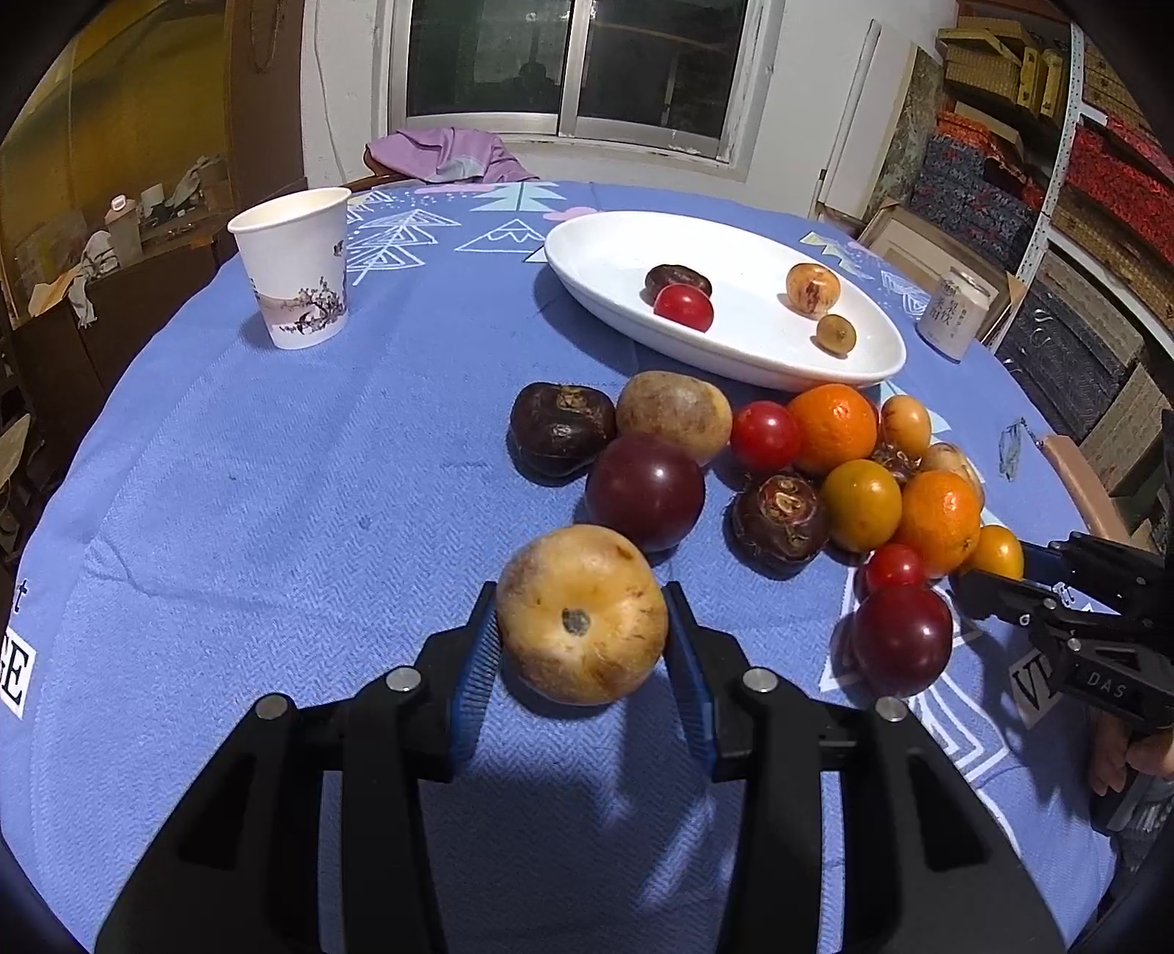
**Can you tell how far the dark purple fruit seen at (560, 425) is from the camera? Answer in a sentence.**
It's about 168 mm away.

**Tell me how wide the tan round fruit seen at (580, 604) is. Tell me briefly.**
Close to 40 mm.

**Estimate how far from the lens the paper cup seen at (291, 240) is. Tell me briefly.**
Around 169 mm.

